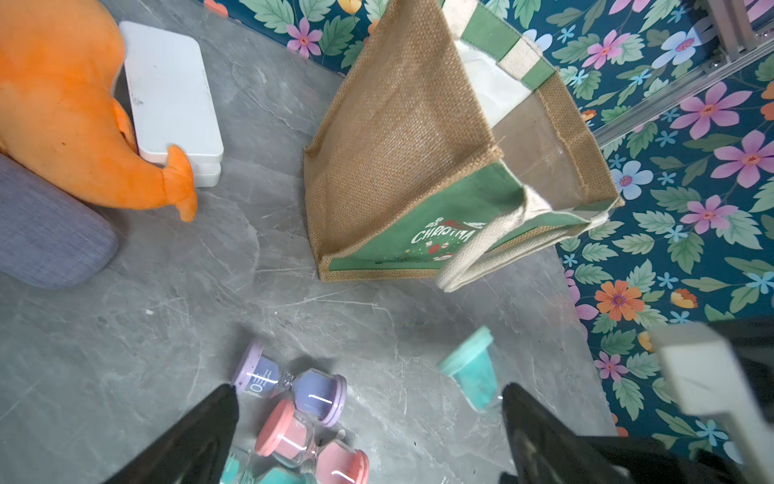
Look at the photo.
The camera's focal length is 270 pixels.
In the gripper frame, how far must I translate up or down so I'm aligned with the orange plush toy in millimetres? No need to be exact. Nudge it 71 millimeters up.
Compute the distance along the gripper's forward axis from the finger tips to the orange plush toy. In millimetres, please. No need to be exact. 152 millimeters.
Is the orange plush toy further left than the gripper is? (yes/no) yes
